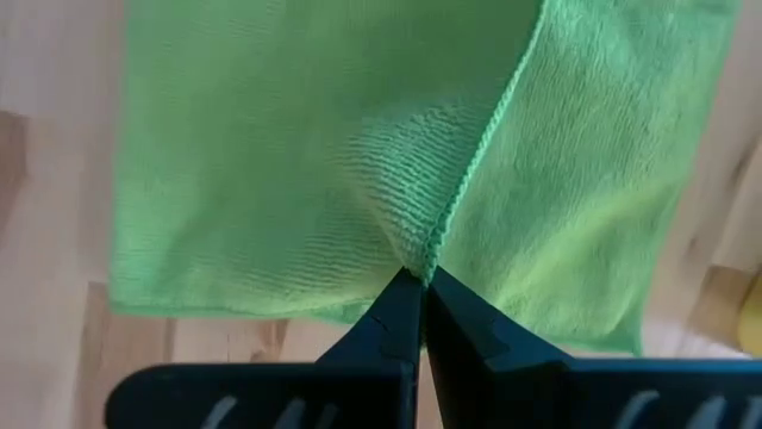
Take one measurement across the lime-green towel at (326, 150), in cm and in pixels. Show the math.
Actual size ≈ 24.0 cm
Opposite edges: (122, 136), (687, 176)
Size in pixels = sqrt((687 - 122)^2 + (176 - 136)^2) = 566 px
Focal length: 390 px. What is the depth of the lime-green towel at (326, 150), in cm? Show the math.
Depth = focal length * actual size / size in pixels = 390 * 24.0 / 566 = 16.5 cm
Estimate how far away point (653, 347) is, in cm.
17.9
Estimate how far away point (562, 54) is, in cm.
15.2
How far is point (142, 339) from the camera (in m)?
0.17
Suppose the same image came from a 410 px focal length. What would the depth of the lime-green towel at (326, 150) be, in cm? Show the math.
Depth = focal length * actual size / size in pixels = 410 * 24.0 / 566 = 17.4 cm
